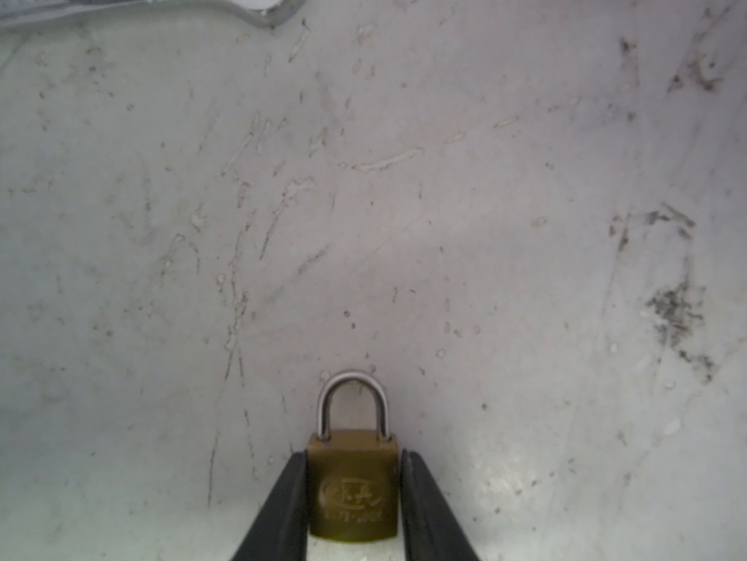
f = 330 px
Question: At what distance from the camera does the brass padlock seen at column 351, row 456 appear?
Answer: 0.09m

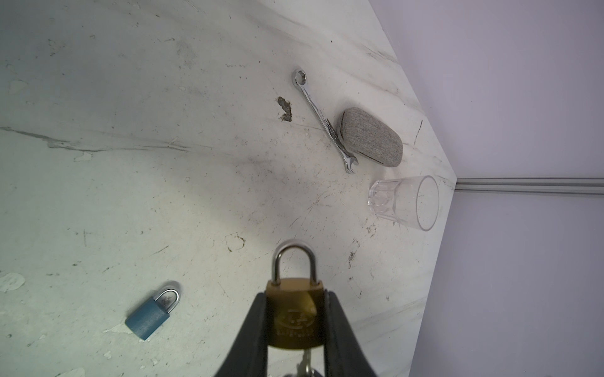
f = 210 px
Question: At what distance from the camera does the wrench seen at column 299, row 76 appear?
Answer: 0.29m

